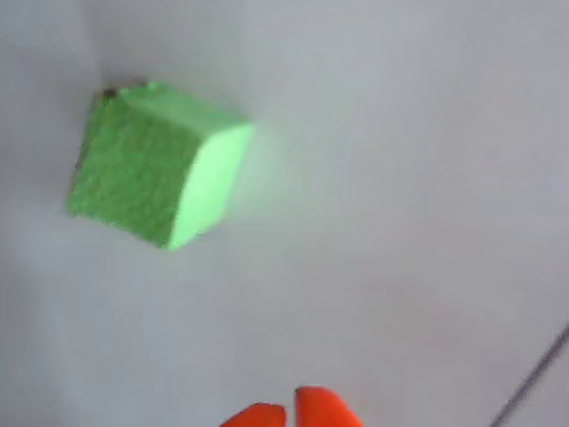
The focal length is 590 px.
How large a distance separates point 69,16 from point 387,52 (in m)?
0.10

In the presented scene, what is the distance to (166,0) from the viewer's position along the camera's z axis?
16.5 centimetres

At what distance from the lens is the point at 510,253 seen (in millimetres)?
152

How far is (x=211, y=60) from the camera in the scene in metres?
0.17

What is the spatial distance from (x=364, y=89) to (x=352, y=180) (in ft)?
0.08

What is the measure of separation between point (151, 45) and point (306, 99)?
5.0 centimetres

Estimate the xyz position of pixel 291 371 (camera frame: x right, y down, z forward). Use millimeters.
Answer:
(2, 47, 185)

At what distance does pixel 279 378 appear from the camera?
0.612 ft

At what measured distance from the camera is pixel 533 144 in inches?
5.57

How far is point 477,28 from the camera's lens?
13.9 centimetres

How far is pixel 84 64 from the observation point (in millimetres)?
177

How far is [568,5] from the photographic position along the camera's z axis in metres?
0.13

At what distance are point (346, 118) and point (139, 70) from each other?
0.07m

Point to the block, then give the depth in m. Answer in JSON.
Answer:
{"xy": [158, 164], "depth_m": 0.141}

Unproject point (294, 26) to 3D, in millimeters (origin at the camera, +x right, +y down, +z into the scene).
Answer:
(3, -50, 155)
